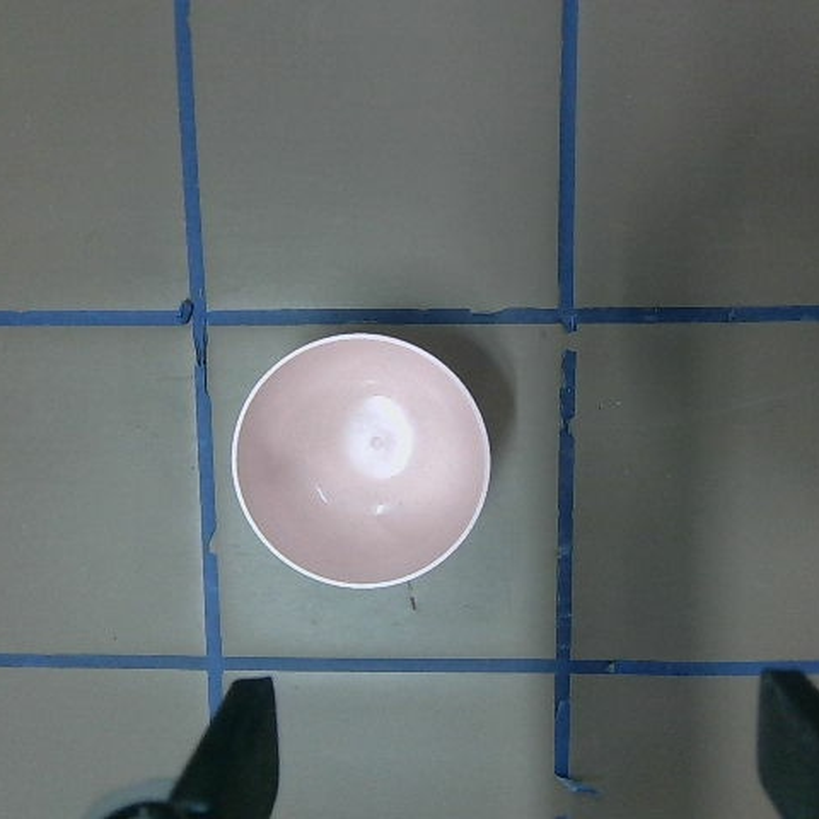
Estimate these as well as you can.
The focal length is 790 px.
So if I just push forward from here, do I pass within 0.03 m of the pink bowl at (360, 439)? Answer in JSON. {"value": false}
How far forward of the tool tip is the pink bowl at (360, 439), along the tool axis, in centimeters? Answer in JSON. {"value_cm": 35.8}
